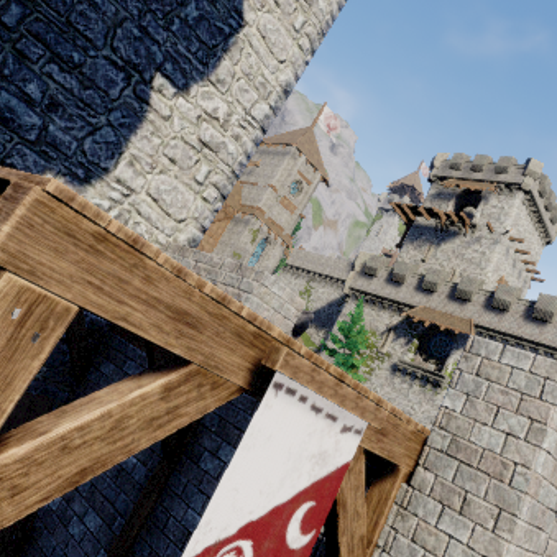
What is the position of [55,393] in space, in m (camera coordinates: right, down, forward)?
(-3.27, 1.66, 8.39)

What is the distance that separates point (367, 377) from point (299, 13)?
116 ft

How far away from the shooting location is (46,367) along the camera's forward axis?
8.21 m

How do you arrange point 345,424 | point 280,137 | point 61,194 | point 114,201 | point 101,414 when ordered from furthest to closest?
point 280,137 → point 114,201 → point 345,424 → point 101,414 → point 61,194

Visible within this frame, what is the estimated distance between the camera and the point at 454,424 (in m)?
4.76

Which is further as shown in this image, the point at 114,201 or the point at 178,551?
the point at 114,201

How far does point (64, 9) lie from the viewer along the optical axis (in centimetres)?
715

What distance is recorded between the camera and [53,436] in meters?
2.54

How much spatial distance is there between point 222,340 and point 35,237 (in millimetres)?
1158

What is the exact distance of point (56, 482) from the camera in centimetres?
261

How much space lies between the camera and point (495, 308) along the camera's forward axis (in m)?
37.3

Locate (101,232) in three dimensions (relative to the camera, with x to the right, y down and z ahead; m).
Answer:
(-0.77, -0.22, 2.41)

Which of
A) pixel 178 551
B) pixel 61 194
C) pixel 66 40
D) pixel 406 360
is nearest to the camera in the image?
pixel 61 194

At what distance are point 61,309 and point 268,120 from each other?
8.29 metres

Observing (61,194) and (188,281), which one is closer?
(61,194)

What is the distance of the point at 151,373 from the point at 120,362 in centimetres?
550

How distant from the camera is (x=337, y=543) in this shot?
14.4 ft

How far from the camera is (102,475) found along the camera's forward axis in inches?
285

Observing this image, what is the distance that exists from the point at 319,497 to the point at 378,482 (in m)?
1.47

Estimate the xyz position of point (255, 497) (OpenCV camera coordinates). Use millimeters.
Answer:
(-113, 1252, 3211)

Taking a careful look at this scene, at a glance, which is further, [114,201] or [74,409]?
[114,201]

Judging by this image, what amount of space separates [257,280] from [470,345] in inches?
124

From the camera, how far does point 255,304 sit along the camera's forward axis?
7205 mm
